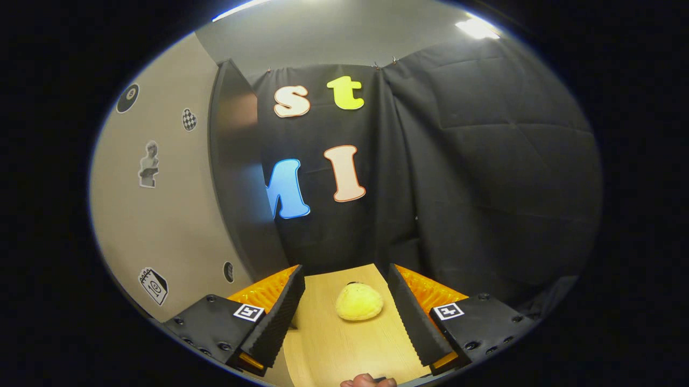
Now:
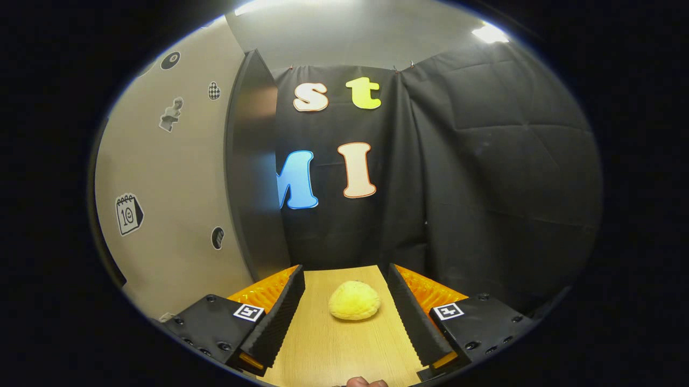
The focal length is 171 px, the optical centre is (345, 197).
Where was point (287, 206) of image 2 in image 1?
[280, 216]
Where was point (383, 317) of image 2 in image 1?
[387, 316]
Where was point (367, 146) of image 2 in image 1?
[353, 148]
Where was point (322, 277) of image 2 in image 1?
[323, 279]
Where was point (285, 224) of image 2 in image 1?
[280, 233]
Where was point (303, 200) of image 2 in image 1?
[295, 209]
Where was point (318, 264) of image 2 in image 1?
[317, 267]
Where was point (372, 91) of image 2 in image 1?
[354, 90]
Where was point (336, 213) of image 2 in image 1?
[328, 218]
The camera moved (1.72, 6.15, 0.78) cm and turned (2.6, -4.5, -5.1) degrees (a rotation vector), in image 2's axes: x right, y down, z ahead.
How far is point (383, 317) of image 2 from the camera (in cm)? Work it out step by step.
Match in image 1: (387, 316)
Lens distortion: too large to triangulate
Depth ≈ 40.1 cm
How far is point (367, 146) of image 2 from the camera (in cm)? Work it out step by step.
Match in image 1: (353, 148)
Lens distortion: too large to triangulate
Depth ≈ 84.8 cm
